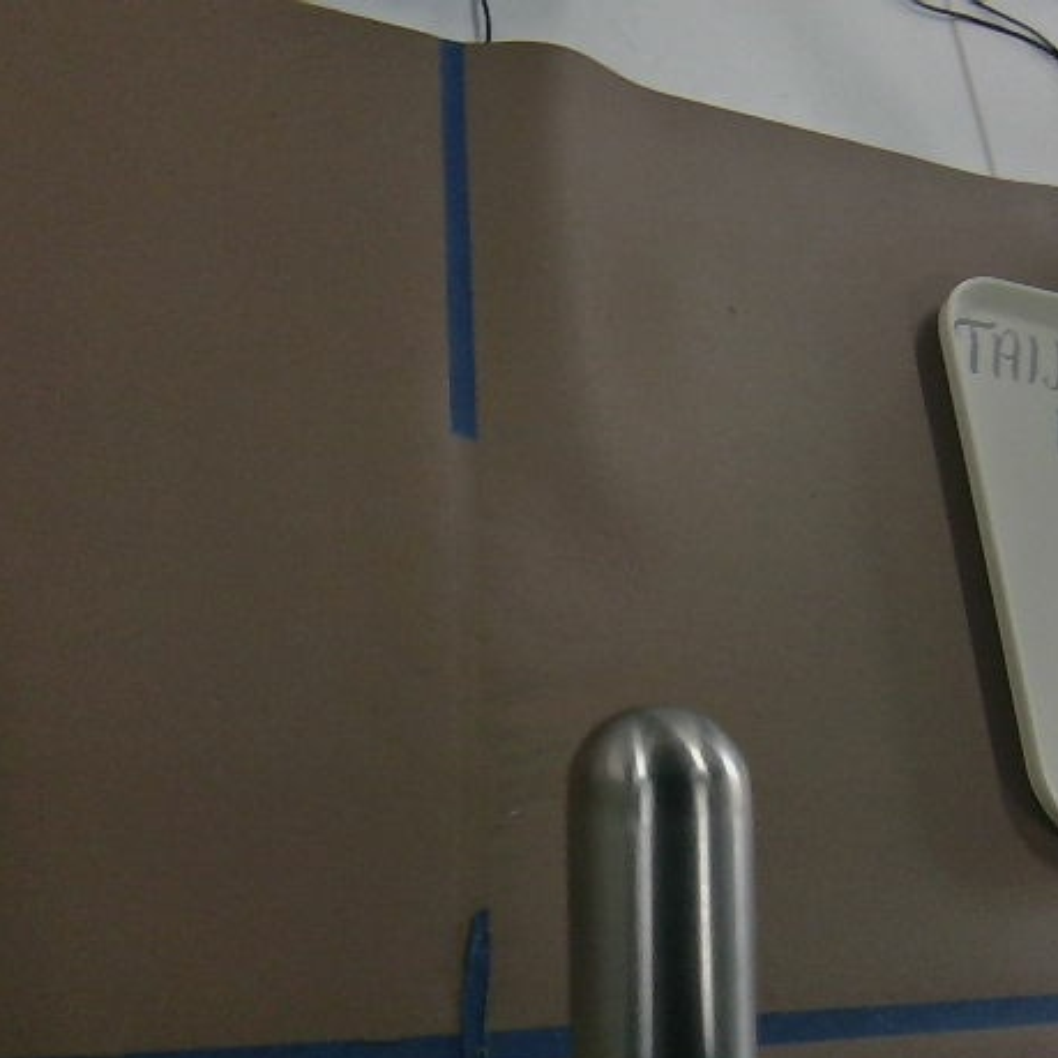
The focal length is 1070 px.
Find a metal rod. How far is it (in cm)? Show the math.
Location: (660, 782)
Edge pixels: (570, 907), (752, 907)
Span in pixels = 752 - 570 = 182 px
Actual span ≈ 2.0 cm
Distance from the camera = focal length × actual span / span in pixels = 1070 × 2.0 / 182 = 11.8 cm
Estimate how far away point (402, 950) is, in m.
0.317
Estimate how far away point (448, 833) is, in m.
0.334
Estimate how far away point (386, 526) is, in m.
0.361
